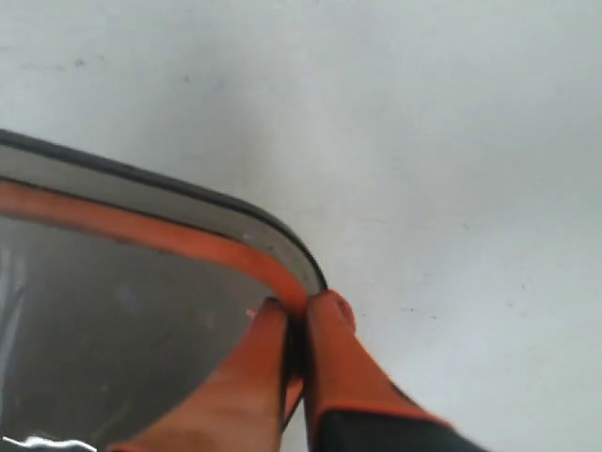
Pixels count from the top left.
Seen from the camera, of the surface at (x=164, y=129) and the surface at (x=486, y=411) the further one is the surface at (x=486, y=411).
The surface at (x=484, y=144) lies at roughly 18.1 cm from the camera.
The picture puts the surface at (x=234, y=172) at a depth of 17.6 cm.
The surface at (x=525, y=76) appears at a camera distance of 17.6 cm.
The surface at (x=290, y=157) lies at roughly 17.7 cm from the camera.
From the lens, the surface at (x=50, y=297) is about 17.2 cm away.
